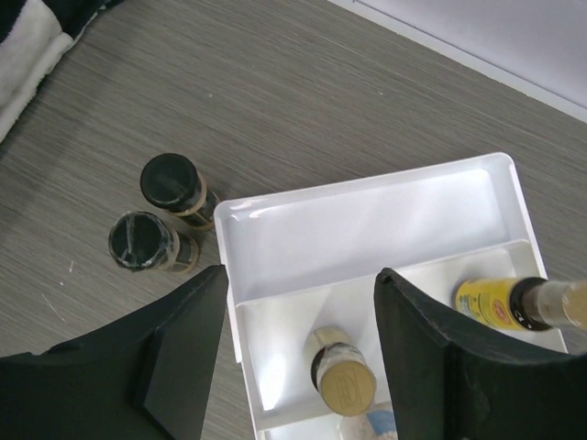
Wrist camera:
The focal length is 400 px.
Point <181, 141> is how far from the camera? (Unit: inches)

15.7 in.

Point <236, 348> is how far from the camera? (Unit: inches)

12.6 in.

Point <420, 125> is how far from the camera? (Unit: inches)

15.6 in.

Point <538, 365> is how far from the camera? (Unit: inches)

1.7 in.

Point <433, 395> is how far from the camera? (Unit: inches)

3.1 in.

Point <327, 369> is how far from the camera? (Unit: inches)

8.2 in.

